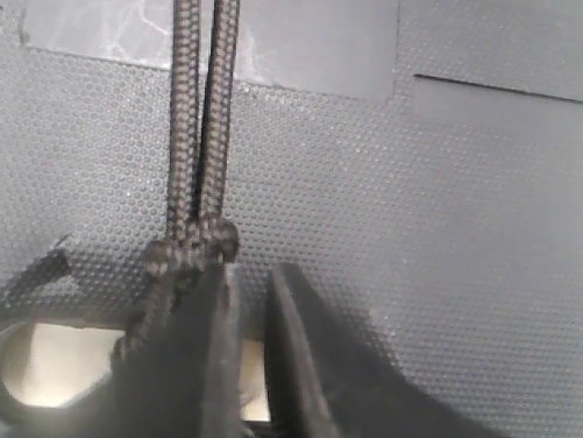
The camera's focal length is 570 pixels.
[INFO] pixel (361,15) z distance from camera: 151 mm.
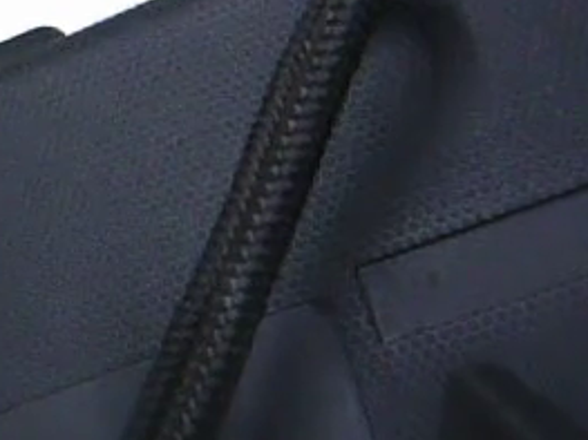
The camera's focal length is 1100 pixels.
[INFO] pixel (414,407) z distance from camera: 157 mm.
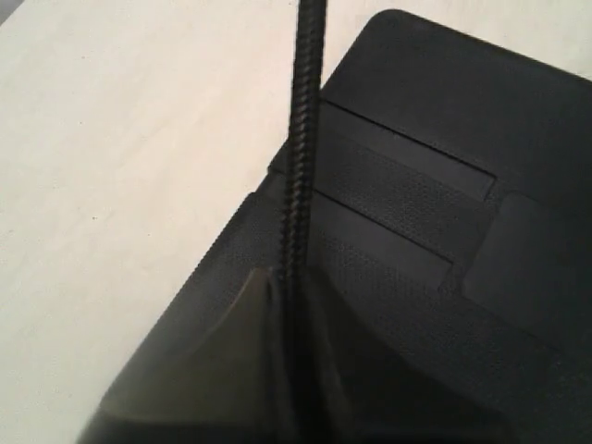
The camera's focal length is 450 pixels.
[INFO] the case seen at (416,184) z distance from camera: 164 mm.
